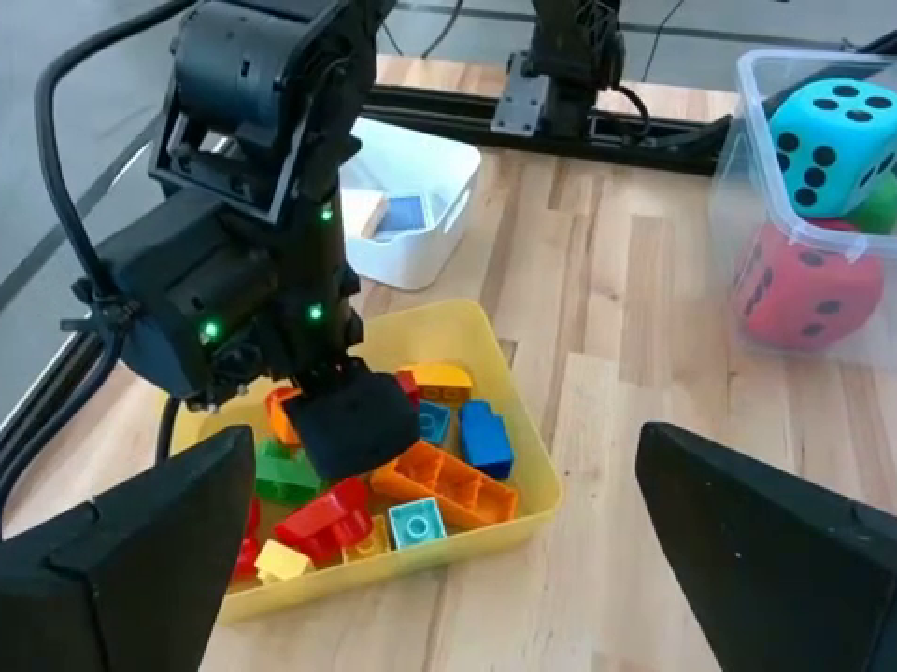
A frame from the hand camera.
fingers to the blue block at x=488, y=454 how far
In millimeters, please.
It's 337 mm.

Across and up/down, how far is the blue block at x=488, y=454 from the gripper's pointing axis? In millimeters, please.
The sideways and vertical offset from the gripper's axis to the blue block at x=488, y=454 is 56 mm right and 170 mm down.

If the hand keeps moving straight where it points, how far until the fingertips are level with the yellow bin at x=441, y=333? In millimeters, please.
378 mm more.

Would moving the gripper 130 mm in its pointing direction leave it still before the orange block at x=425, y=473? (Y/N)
Y

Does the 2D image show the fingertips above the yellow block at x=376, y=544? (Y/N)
Y.

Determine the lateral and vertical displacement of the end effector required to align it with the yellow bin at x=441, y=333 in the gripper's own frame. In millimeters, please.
To center the yellow bin at x=441, y=333 on the tool axis, the gripper moves 27 mm right and 110 mm down.

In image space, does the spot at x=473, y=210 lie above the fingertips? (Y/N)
Y.

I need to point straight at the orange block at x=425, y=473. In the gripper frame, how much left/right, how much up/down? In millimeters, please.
The gripper should go 9 mm right and 171 mm down.

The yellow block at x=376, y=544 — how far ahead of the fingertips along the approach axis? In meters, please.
It's 0.238 m.

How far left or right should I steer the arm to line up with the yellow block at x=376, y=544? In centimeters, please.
2.4 cm left.

